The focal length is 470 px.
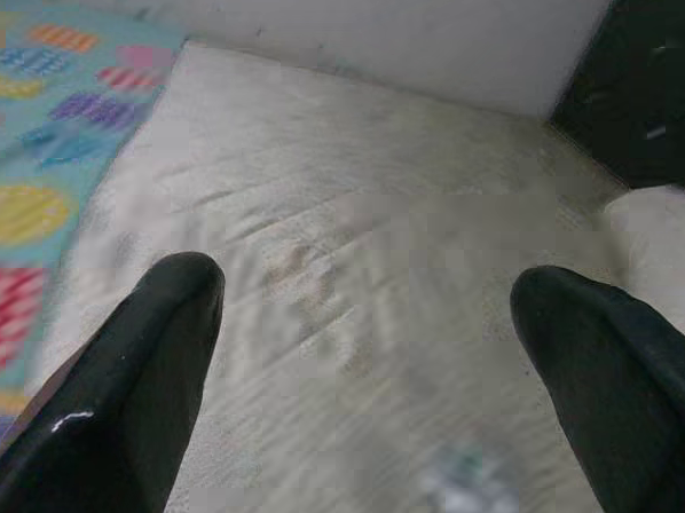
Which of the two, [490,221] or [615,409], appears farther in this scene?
[490,221]

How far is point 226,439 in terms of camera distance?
42.9 centimetres

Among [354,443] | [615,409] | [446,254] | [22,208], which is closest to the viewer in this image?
[615,409]

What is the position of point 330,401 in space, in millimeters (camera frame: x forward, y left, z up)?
(492, 13, -152)

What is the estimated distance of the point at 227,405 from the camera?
455mm

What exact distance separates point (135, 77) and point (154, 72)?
63 mm

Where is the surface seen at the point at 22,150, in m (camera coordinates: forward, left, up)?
(0.679, 0.475, 0.157)

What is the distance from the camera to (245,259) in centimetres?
63.4

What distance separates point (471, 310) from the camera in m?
0.68

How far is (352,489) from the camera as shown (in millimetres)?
423

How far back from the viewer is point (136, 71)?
1.02 metres

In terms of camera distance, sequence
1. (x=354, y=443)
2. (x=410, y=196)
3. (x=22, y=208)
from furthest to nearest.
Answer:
(x=410, y=196) → (x=22, y=208) → (x=354, y=443)

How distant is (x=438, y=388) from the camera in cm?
54.4

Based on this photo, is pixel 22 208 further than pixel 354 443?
Yes

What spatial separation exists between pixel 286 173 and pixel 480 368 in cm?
48.3

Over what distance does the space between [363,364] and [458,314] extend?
19.1 cm

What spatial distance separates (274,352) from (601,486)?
469 mm

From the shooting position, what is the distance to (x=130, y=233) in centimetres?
61.2

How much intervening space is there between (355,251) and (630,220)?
592mm

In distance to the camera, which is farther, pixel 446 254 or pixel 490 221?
pixel 490 221

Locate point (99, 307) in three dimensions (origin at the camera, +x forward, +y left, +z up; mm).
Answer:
(506, 267, -56)

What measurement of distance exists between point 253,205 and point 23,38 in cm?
70.7

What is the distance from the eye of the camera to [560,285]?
9.0 centimetres
